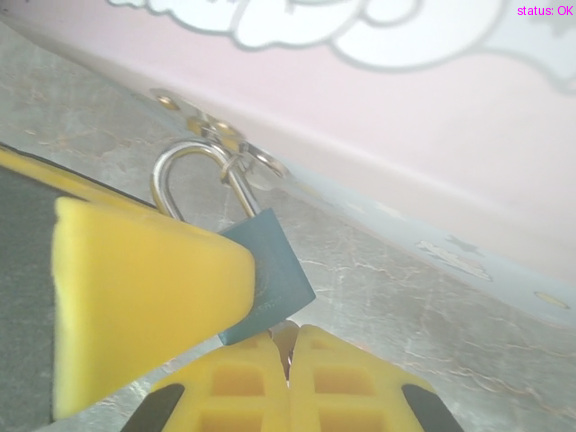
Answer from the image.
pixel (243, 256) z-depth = 0.076 metres
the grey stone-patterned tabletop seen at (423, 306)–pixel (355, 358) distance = 0.063 metres
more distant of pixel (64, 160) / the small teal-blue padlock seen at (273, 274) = Pixel (64, 160)
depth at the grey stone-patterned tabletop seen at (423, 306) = 0.126 metres
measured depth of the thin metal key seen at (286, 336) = 0.085 metres
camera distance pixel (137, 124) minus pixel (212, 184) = 0.030 metres
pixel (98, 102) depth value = 0.223 metres
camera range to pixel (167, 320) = 0.062 metres
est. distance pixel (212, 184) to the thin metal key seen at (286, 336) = 0.106 metres
